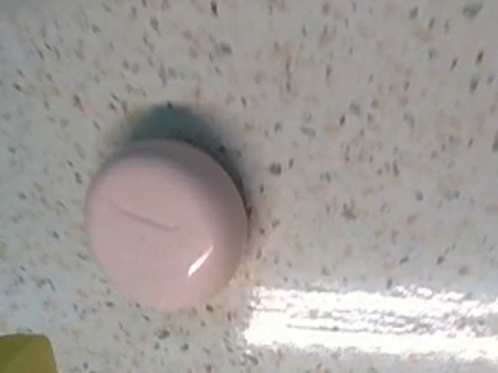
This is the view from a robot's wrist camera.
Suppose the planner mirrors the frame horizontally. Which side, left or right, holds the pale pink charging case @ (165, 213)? right
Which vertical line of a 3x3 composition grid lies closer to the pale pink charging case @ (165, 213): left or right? left
